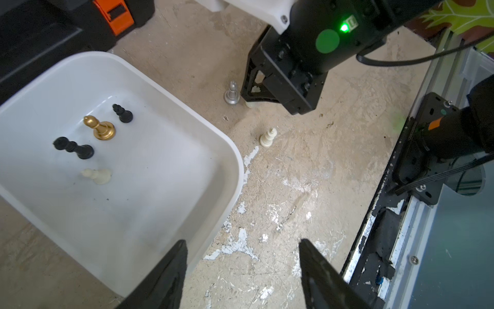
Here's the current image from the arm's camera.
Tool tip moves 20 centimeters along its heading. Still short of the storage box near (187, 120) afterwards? no
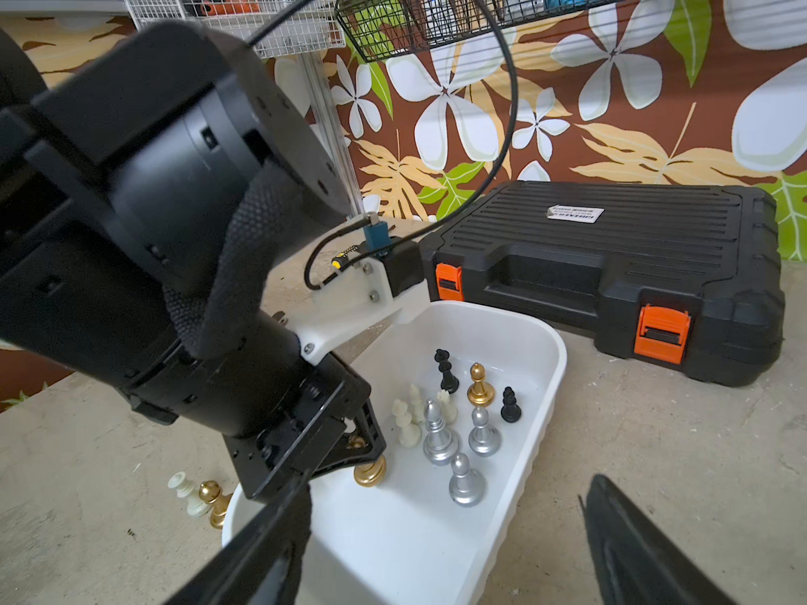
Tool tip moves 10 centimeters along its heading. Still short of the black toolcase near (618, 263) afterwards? yes
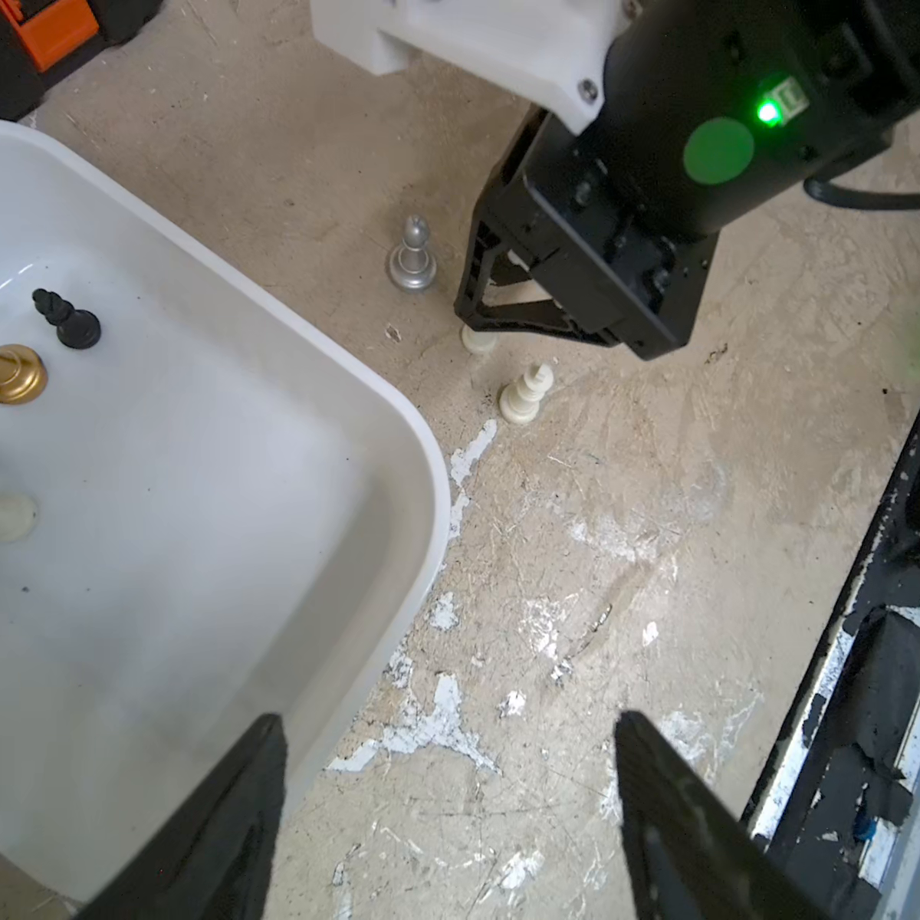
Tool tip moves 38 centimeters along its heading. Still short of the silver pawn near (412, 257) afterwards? no
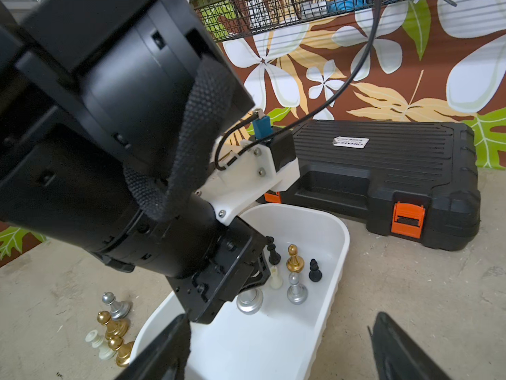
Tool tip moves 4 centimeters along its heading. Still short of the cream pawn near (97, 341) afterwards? yes
